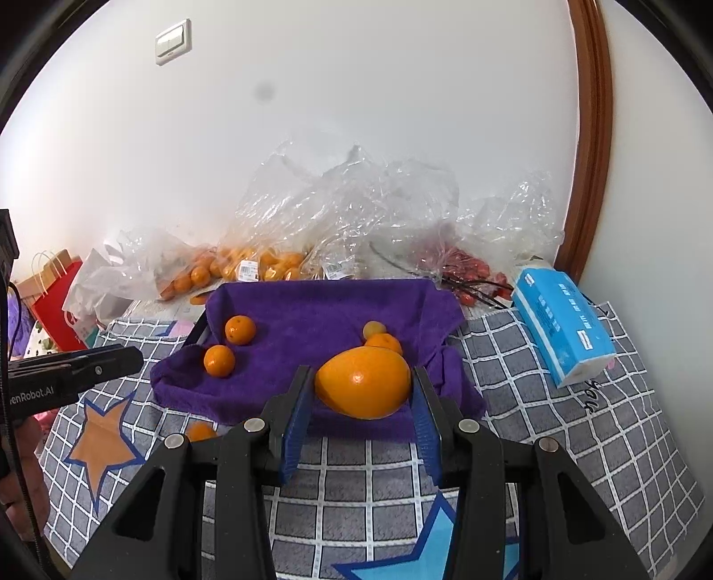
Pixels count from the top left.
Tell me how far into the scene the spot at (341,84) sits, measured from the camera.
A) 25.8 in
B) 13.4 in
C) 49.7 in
B) 13.4 in
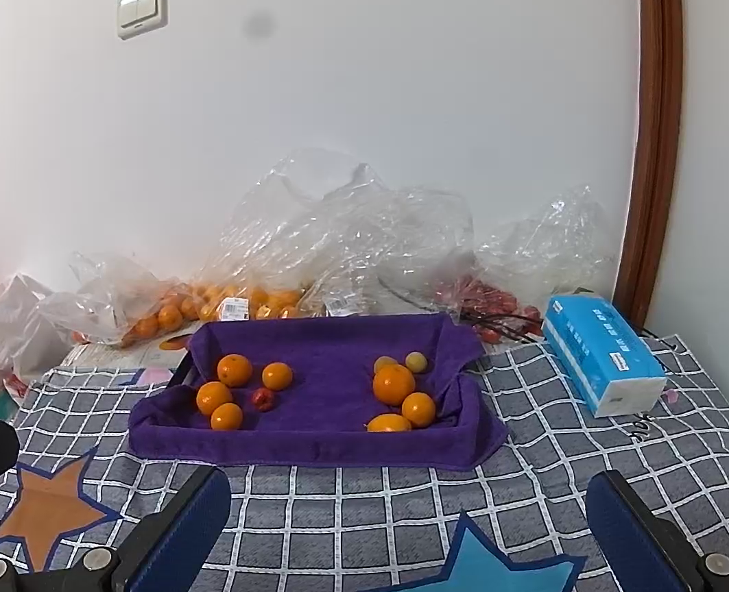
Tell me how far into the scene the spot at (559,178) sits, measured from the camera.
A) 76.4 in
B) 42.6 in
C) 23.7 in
C) 23.7 in
